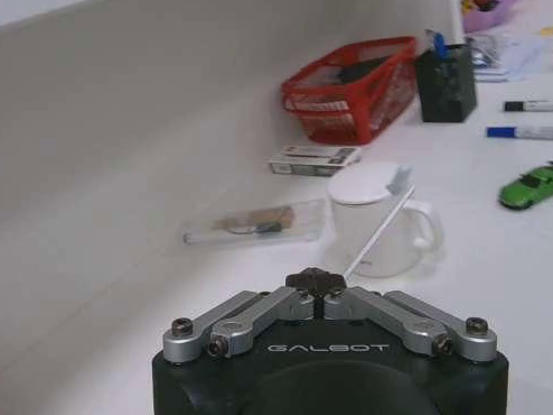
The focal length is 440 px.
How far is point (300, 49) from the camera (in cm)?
83.5
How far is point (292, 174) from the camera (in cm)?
72.6
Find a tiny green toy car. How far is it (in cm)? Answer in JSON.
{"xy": [534, 185], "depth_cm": 48.9}
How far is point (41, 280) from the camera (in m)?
0.527
